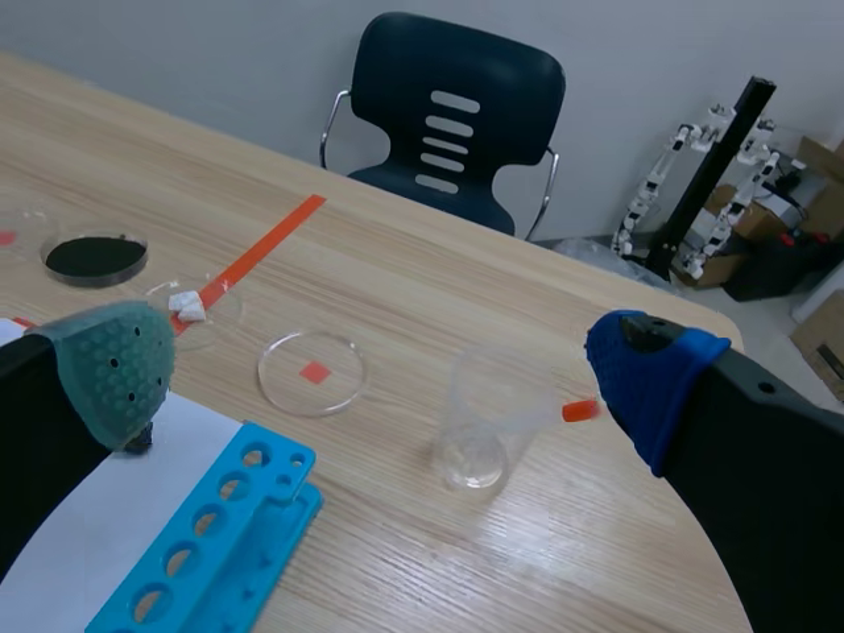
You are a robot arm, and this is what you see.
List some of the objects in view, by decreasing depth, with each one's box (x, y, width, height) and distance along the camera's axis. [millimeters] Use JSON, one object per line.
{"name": "cardboard box", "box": [674, 253, 74, 36], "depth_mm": 1970}
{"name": "cardboard box", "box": [704, 185, 85, 58], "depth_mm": 1917}
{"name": "small black object", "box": [645, 76, 130, 204], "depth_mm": 1482}
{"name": "dark blue chair", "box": [320, 12, 246, 227], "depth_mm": 1145}
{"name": "clear petri dish", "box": [0, 189, 58, 80], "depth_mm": 500}
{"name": "black powder dish", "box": [41, 228, 107, 61], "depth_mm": 487}
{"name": "clear petri dish", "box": [145, 274, 98, 77], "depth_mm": 467}
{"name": "white crumpled object", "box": [167, 291, 39, 31], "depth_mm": 453}
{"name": "clear petri dish", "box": [257, 331, 111, 86], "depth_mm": 442}
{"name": "clear plastic cup", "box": [434, 347, 125, 144], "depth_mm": 379}
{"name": "small black object", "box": [124, 422, 29, 33], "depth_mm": 354}
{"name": "white paper sheet", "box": [0, 393, 240, 240], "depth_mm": 302}
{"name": "blue test tube rack", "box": [86, 422, 236, 211], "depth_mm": 251}

